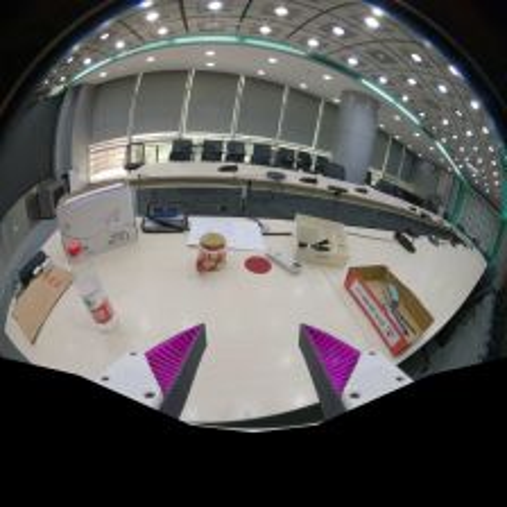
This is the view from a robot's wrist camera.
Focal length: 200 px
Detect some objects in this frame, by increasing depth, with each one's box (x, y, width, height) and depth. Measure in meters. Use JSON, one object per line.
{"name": "clear plastic bottle", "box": [68, 242, 50, 88], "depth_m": 0.269}
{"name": "white cardboard box", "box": [57, 183, 81, 75], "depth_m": 0.511}
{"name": "red floral mug", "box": [197, 233, 29, 41], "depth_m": 0.570}
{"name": "red cardboard box", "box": [344, 265, 91, 90], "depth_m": 0.659}
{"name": "red round coaster", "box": [244, 256, 28, 18], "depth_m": 0.660}
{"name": "white remote control", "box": [265, 249, 38, 25], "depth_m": 0.682}
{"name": "white cardboard box", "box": [294, 213, 57, 54], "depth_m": 0.756}
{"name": "white paper sheet", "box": [188, 217, 77, 34], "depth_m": 0.804}
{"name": "black office chair", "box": [376, 179, 18, 16], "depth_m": 3.245}
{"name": "black office chair", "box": [321, 163, 25, 18], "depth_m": 3.248}
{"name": "black office chair", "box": [170, 138, 25, 23], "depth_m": 3.896}
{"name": "black office chair", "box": [201, 140, 21, 21], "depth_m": 4.063}
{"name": "black office chair", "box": [226, 140, 18, 23], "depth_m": 4.488}
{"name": "black office chair", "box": [251, 145, 21, 20], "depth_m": 4.557}
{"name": "black office chair", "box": [276, 147, 18, 23], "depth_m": 4.898}
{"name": "black office chair", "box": [297, 152, 15, 20], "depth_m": 5.385}
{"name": "black office chair", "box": [315, 156, 13, 18], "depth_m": 5.760}

